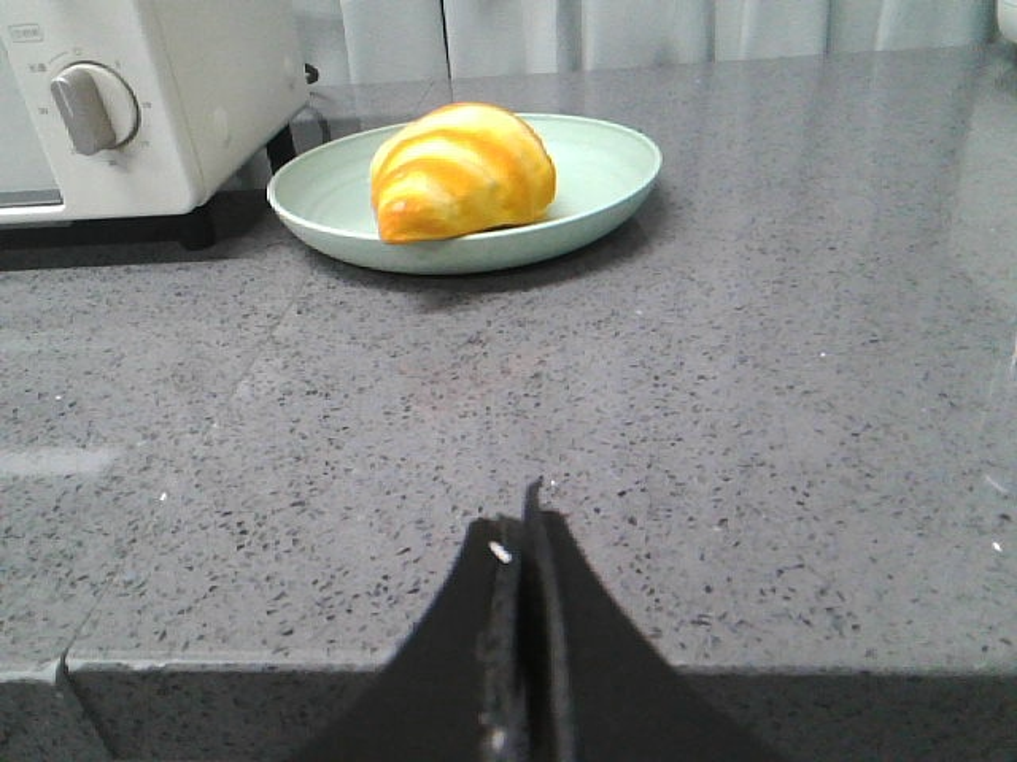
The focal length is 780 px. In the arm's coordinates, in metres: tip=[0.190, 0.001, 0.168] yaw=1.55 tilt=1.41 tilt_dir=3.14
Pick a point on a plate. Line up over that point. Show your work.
Plate: pixel (606, 177)
Where the gripper would land: below the picture
Error right in the picture ≈ 0.045 m
Error up in the picture ≈ 0.327 m
Picture right, in the arm's axes = (cos(yaw), sin(yaw)) = (cos(1.55), sin(1.55)) = (0.021, 1.000)
Picture up, in the arm's axes = (-sin(yaw), cos(yaw)) = (-1.000, 0.021)
Move = error right · picture right + error up · picture up = 0.045 · (0.021, 1.000) + 0.327 · (-1.000, 0.021) = (-0.326, 0.052) m
Target = tip + move = (0.190, 0.001) + (-0.326, 0.052) = (-0.136, 0.053) m
Distance to move = √((-0.326)² + 0.052²) = 0.330 m
Lined up already (within 0.02 m)? 0.330 ≥ 0.02, so no
